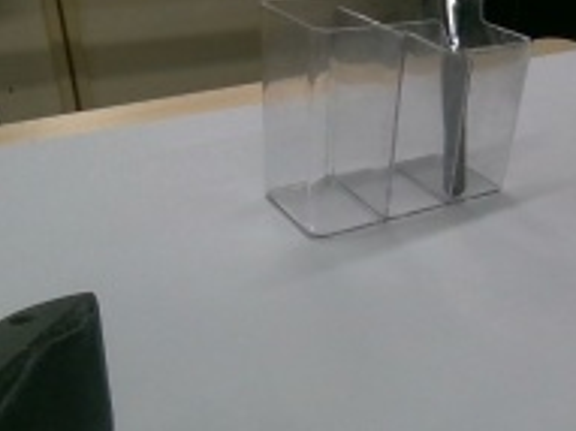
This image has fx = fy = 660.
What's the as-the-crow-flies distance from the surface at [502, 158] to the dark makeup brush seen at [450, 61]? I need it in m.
Around 0.075 m, point to point.

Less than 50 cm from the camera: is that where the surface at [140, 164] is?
yes

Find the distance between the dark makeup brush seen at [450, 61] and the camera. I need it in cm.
Estimated at 30.8 cm.

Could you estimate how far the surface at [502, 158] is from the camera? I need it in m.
It's roughly 0.356 m from the lens.

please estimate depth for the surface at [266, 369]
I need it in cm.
Somewhere near 24.2 cm.

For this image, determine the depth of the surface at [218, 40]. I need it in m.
1.641 m or so.

